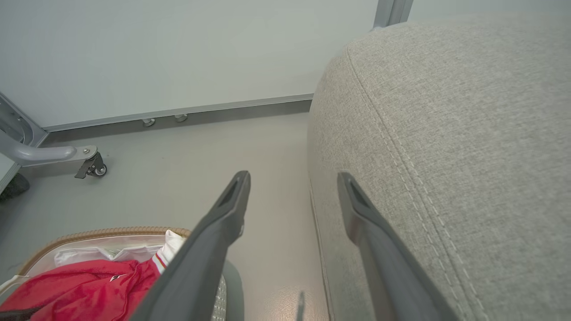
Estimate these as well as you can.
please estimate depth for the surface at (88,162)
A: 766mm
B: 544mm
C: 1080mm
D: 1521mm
B
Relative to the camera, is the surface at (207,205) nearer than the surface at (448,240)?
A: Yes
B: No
B
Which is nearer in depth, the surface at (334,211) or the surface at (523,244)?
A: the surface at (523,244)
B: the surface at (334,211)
A
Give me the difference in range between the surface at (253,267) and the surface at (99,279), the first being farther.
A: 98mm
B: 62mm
A
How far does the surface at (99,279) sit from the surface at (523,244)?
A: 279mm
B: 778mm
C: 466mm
C
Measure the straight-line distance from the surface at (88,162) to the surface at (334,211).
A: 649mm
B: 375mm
A
